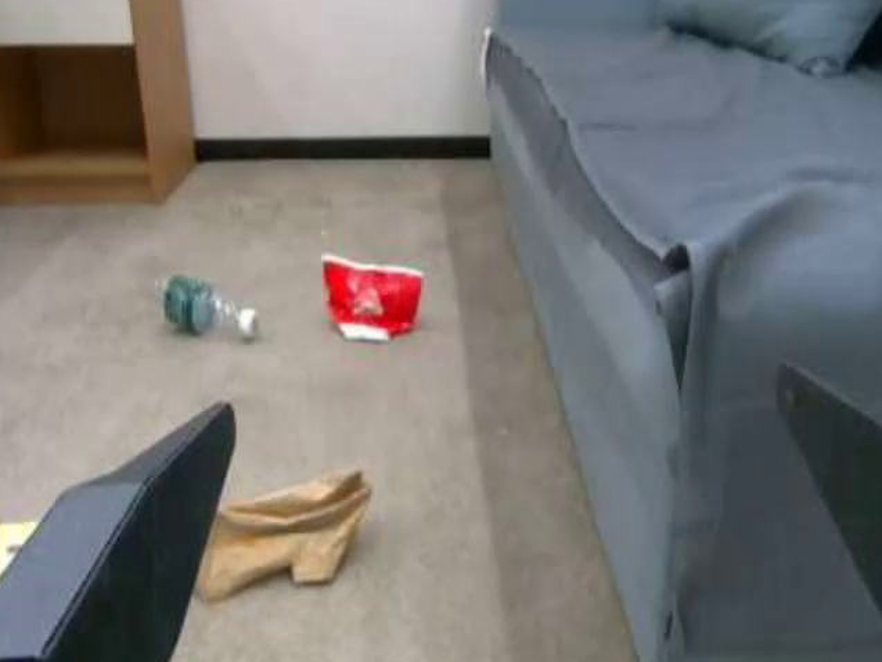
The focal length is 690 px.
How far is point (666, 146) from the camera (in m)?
0.67
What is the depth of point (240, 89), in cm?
184.3
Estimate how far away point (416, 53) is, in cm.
184.7
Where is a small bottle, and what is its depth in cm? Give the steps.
Position in the image: (193, 308)
Opposite edges: (160, 296), (258, 327)
Span in the image = √((258 − 160)² + (327 − 296)²) = 103 px
Real span ≈ 16.2 cm
Distance from the camera = focal length × real span / span in the image = 690 × 16.2 / 103 = 108.5 cm
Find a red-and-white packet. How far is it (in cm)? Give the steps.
Position in the image: (373, 297)
Opposite edges: (326, 294), (417, 309)
Span in the image = √((417 − 326)² + (309 − 294)²) = 92 px
Real span ≈ 14.5 cm
Distance from the camera = focal length × real span / span in the image = 690 × 14.5 / 92 = 108.8 cm
